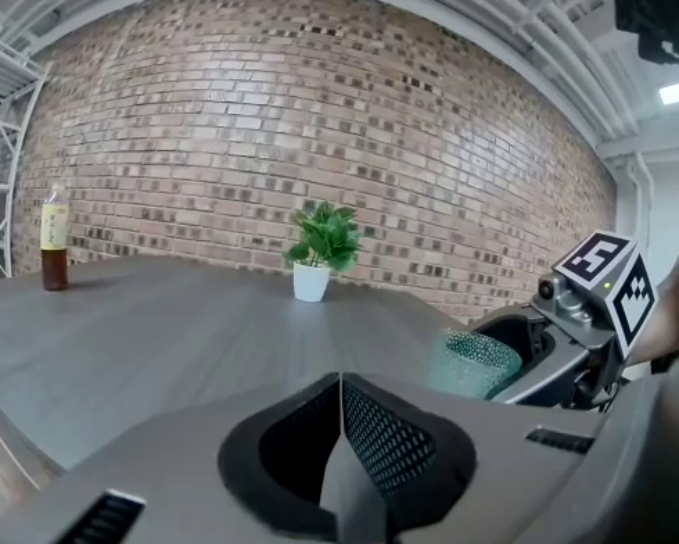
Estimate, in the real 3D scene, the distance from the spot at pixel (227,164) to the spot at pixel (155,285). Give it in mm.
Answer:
552 millimetres.
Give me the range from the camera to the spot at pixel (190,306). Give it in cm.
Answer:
37.3 centimetres.
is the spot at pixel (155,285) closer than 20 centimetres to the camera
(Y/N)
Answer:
N.
